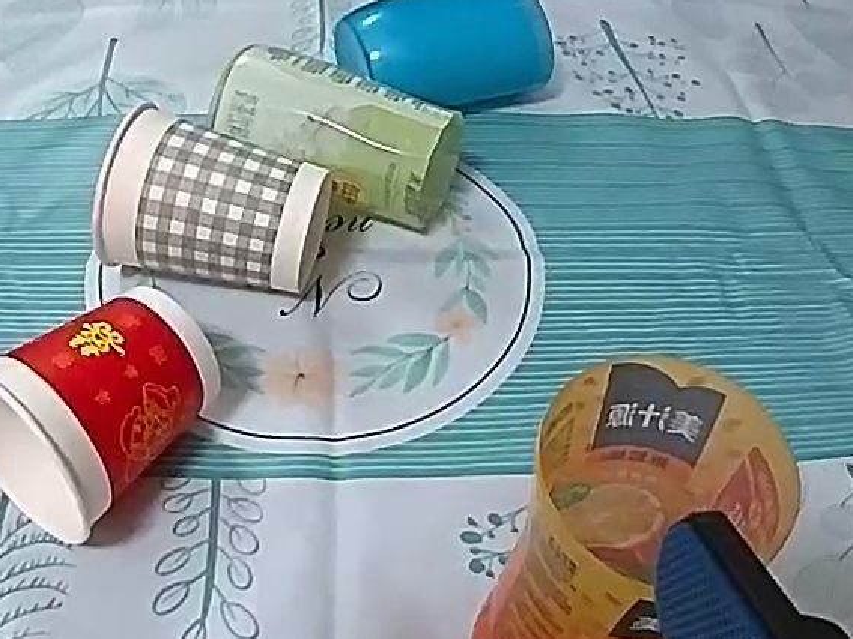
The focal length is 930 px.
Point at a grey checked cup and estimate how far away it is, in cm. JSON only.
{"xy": [206, 202], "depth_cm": 36.6}
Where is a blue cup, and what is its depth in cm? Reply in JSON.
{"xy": [444, 38], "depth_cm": 46.1}
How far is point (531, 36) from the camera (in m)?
0.464
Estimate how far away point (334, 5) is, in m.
0.581
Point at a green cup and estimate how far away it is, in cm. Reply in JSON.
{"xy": [345, 133], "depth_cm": 40.1}
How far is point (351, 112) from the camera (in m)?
0.402
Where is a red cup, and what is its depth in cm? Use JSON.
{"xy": [86, 400], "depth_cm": 29.4}
